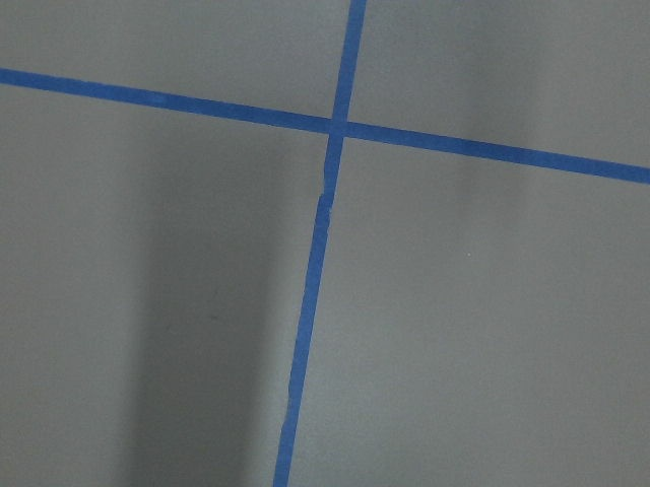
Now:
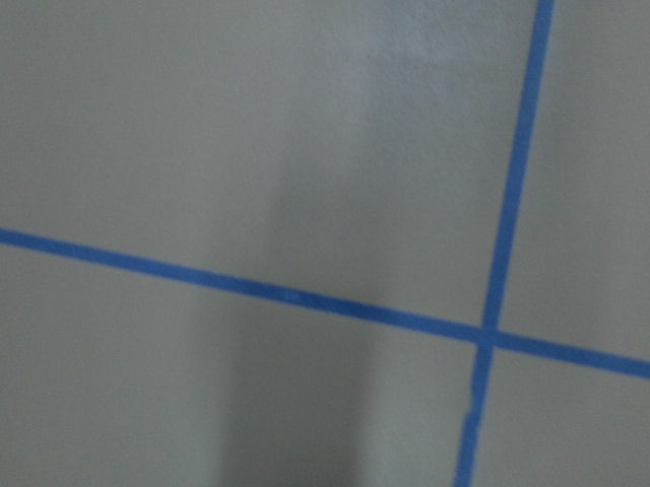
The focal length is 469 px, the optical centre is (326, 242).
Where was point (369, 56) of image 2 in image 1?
out of view
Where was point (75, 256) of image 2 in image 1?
out of view
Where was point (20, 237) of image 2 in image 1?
out of view
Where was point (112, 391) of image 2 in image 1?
out of view
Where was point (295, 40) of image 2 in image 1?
out of view
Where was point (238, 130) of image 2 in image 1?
out of view
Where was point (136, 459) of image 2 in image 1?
out of view
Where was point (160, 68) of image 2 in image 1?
out of view
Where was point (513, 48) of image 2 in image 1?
out of view
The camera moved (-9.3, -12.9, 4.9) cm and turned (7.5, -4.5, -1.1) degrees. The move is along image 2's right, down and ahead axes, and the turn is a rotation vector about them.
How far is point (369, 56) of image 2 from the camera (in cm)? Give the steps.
Same point in image 1: out of view, so can't triangulate
Depth by eye ≈ 29.0 cm
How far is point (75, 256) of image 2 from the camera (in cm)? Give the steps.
Same point in image 1: out of view, so can't triangulate
Depth by eye ≈ 30.6 cm
